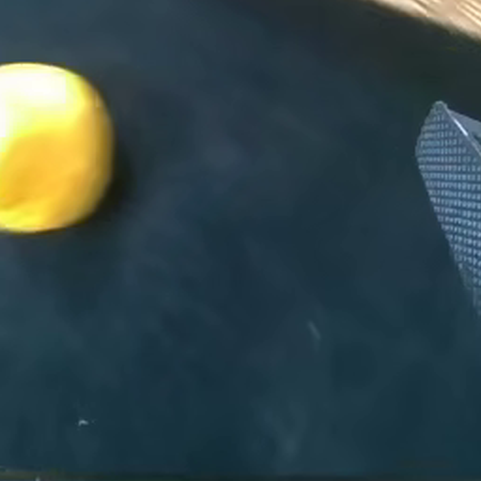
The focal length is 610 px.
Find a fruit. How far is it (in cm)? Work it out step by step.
Position in the image: (46, 136)
Edges: (23, 64), (48, 229)
Apparent size = sqrt((48 - 23)^2 + (229 - 64)^2) = 167 px
Actual size ≈ 6.9 cm
Depth = focal length * actual size / apparent size = 610 * 6.9 / 167 = 25.2 cm
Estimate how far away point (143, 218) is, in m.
0.278
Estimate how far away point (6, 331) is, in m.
0.284
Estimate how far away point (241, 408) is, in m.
0.251
